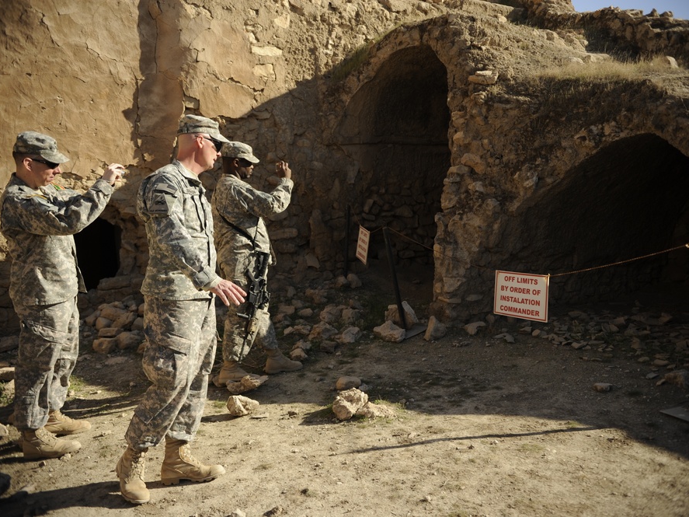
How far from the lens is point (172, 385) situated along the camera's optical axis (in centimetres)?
323

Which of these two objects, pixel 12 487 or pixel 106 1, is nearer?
pixel 12 487

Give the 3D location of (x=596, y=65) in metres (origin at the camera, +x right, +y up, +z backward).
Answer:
(2.39, 1.83, -5.85)

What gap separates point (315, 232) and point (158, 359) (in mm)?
4540

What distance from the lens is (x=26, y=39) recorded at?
6169 mm

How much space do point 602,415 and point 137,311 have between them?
4.71 meters

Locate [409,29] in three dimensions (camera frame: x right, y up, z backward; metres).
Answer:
(0.71, 2.48, -6.73)

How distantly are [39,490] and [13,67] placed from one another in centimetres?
441

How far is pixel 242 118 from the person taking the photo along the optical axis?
7.25 m

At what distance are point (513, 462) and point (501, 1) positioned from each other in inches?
293

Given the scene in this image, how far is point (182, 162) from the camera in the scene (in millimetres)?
3463

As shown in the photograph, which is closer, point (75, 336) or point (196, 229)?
point (196, 229)

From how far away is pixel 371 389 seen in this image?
4.90 m

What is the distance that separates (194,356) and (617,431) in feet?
8.74

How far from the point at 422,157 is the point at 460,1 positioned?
7.10ft

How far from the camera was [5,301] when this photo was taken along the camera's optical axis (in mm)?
6319

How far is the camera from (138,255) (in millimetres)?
7065

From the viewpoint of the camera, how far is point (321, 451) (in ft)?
12.7

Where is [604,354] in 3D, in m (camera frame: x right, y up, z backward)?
(2.22, -0.82, -5.27)

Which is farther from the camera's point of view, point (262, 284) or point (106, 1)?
point (106, 1)

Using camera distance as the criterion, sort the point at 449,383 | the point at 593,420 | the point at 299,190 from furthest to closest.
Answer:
the point at 299,190
the point at 449,383
the point at 593,420

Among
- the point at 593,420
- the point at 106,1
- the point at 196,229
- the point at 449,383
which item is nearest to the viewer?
the point at 196,229

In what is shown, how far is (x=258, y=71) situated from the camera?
7.30m
